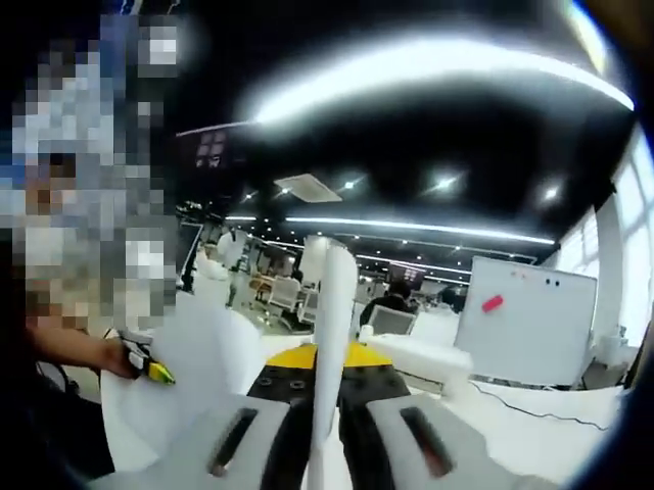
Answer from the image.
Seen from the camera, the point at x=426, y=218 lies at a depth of 396 centimeters.
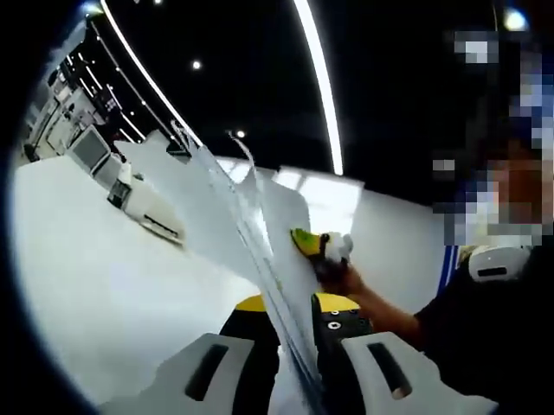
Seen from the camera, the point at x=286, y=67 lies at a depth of 193 centimeters.
